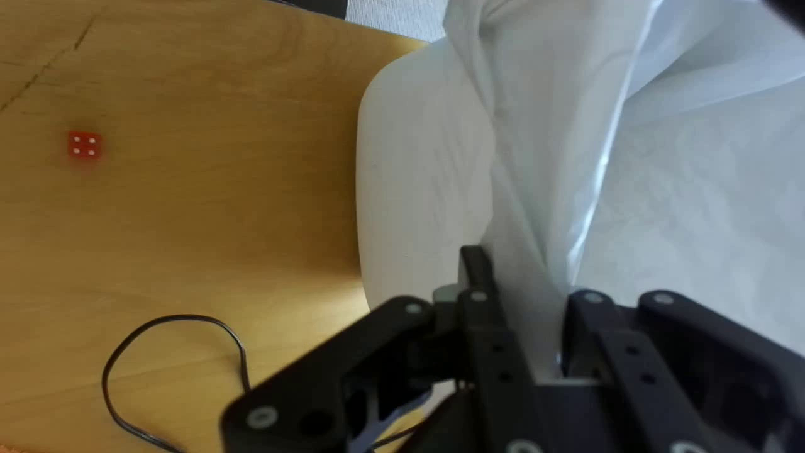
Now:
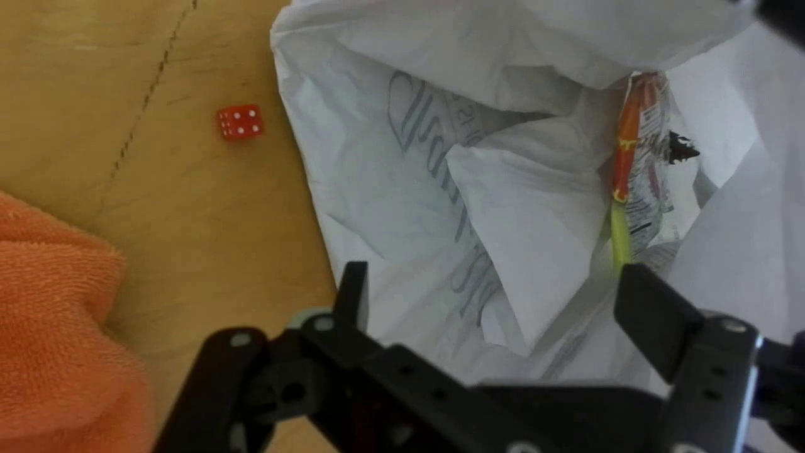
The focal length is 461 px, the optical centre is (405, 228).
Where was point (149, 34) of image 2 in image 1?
[25, 59]
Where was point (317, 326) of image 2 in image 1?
on the gripper
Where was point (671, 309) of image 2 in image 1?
on the gripper
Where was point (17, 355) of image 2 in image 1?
out of view
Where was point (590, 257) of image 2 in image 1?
hidden
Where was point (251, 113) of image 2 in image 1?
[92, 141]
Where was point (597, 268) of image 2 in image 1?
hidden
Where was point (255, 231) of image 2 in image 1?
[71, 232]
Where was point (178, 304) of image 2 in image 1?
out of view
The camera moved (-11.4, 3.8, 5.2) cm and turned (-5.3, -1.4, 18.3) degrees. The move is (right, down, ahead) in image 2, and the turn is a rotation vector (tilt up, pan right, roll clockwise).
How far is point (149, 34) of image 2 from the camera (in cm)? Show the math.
In image 1: (25, 59)
Lens distortion: small
Without the rotation = (25, 59) rotated by (5.3, 1.4, -18.3) degrees = (-6, 143)
Disparity in x = -6 - 149 = -155 px
Pixels from centre = -6 - 405 = -411 px
Depth = (focal length * move right - pixels from centre * move ahead) / disparity = (461 * (-11.4) - (-411) * 5.2) / (-155) = (-5255.4 - (-2137.2)) / (-155) = -3118.2 / (-155) = 20.1 cm
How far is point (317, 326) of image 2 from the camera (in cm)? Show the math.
In image 1: it moves with the camera, so can't triangulate
Depth: about 11.3 cm
